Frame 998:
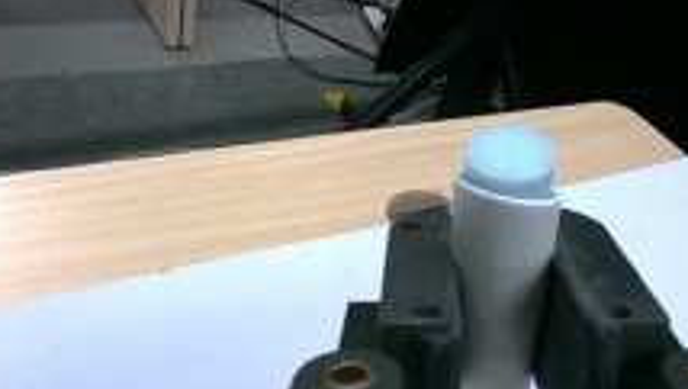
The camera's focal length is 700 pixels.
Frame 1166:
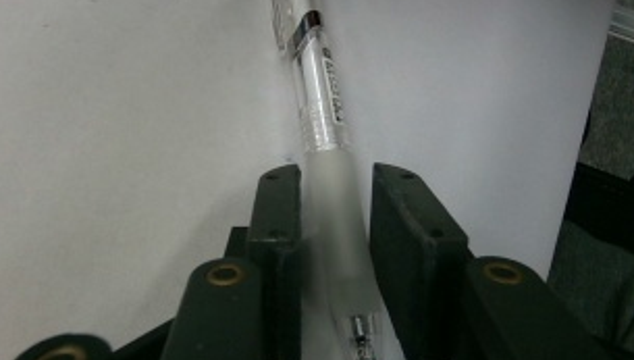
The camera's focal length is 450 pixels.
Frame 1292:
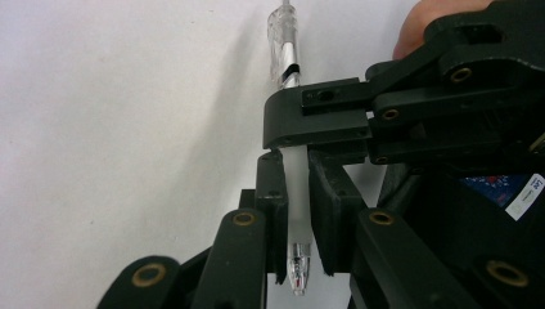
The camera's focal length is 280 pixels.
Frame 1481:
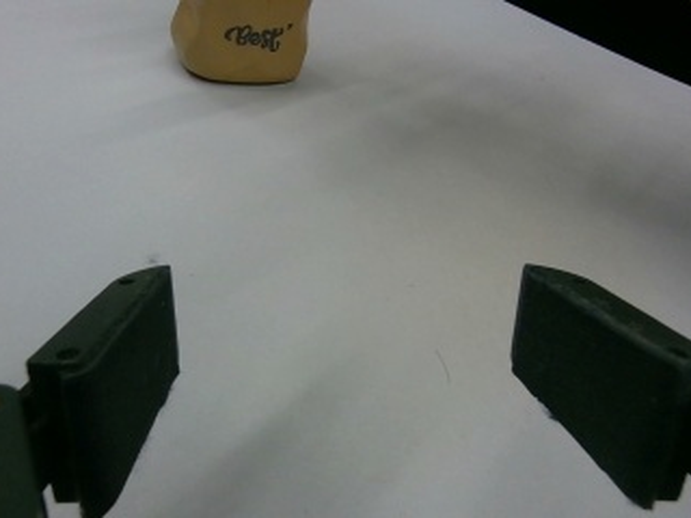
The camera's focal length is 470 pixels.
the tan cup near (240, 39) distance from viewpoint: 10in
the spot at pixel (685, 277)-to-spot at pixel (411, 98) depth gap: 3in
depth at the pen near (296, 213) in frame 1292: 3in
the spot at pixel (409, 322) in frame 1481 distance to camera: 8in
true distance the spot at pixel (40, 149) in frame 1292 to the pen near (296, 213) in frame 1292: 6in
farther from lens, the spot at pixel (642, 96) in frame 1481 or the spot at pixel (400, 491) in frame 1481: the spot at pixel (642, 96) in frame 1481
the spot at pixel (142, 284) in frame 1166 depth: 4in
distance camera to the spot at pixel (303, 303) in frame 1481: 7in
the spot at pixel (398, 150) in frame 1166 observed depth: 5in
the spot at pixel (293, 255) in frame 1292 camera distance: 3in
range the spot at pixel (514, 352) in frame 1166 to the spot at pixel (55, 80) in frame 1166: 5in
